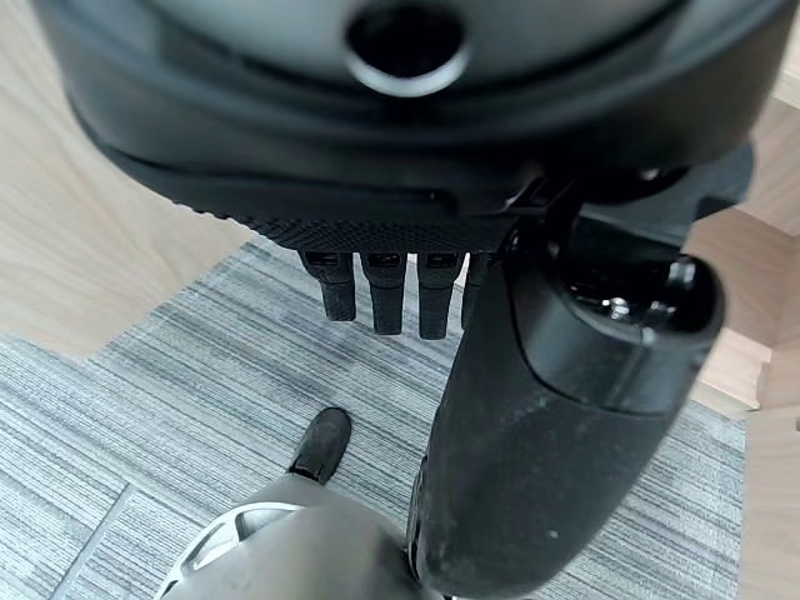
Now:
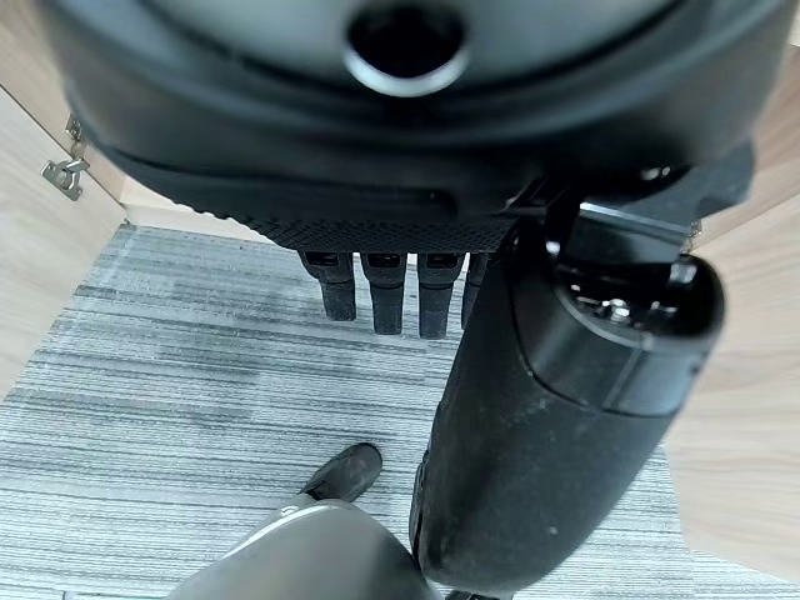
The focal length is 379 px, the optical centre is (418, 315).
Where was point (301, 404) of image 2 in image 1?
[381, 403]
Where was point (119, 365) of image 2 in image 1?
[251, 312]
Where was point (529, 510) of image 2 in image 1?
on the gripper
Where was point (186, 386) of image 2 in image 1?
[294, 350]
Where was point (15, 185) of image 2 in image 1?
hidden
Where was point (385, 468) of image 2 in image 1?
hidden
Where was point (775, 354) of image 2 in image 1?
out of view
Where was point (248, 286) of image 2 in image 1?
hidden
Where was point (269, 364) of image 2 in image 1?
[366, 357]
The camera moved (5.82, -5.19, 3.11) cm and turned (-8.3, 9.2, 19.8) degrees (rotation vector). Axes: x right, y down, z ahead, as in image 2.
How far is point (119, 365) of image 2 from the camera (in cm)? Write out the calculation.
Match in image 1: (251, 312)
Lens distortion: small
With the camera's turn undone = (251, 312) rotated by (8.3, -9.2, -19.8) degrees = (173, 328)
Shift in x = 173 - 119 = 54 px
Pixels from centre = 173 - 418 = -245 px
Depth = (focal length · move right - pixels from centre · move ahead) / shift = (379 · 5.82 - (-245) · 3.11) / 54 = (2205.78 - (-761.95)) / 54 = 2967.73 / 54 = 55.0 cm
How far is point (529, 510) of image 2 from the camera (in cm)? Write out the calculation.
Match in image 1: it moves with the camera, so can't triangulate
Depth ≈ 6.9 cm
